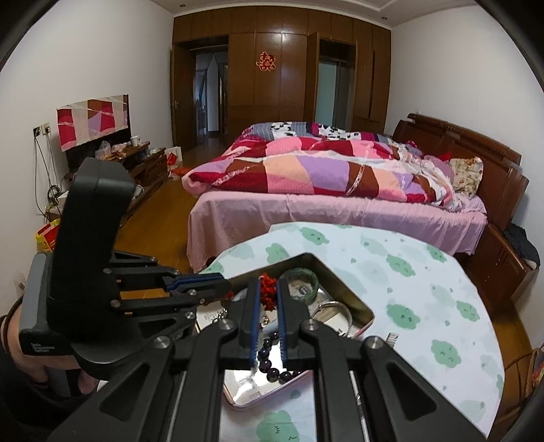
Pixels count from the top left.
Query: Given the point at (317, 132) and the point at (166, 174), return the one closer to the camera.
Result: It looks like the point at (317, 132) is nearer.
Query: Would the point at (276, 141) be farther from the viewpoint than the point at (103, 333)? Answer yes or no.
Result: yes
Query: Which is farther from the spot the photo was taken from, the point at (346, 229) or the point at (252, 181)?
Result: The point at (252, 181) is further away.
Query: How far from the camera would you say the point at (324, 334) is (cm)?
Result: That's 7.1 centimetres.
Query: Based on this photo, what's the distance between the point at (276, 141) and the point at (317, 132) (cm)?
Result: ~95.7 centimetres
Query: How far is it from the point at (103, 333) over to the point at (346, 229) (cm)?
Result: That's roughly 45.3 centimetres.
